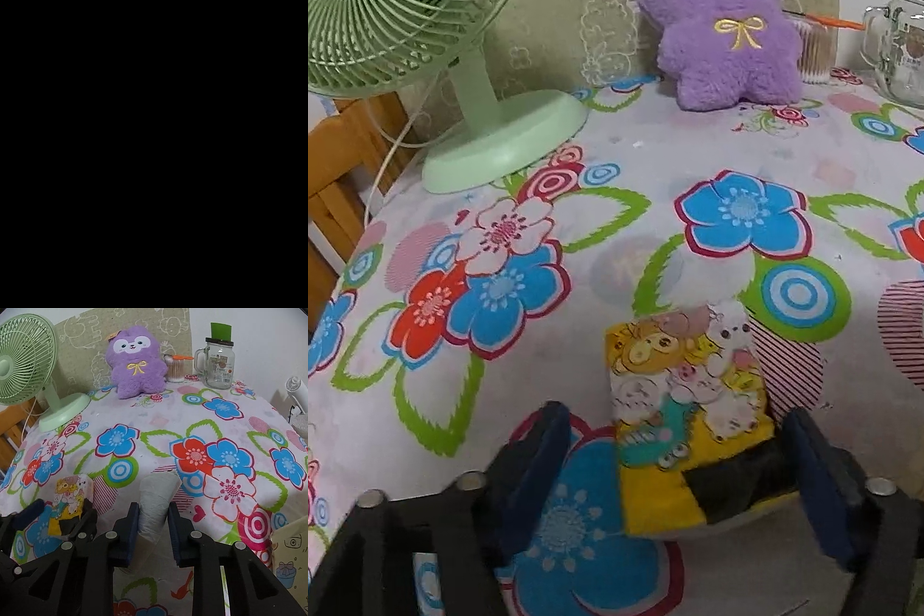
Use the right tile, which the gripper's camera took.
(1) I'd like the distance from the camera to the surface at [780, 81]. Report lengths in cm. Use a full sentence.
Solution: The camera is separated from the surface at [780, 81] by 25.9 cm.
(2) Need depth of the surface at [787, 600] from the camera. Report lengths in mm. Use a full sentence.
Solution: The camera is separated from the surface at [787, 600] by 83 mm.
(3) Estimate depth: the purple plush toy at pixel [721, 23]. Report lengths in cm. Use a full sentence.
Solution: From the viewpoint of this photo, the purple plush toy at pixel [721, 23] is 23.6 cm away.
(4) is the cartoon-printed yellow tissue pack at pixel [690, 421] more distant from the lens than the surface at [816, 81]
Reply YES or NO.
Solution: NO.
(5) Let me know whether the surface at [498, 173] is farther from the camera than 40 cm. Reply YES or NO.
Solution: NO.
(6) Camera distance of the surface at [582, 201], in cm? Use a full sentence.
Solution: The surface at [582, 201] lies at roughly 23.1 cm from the camera.
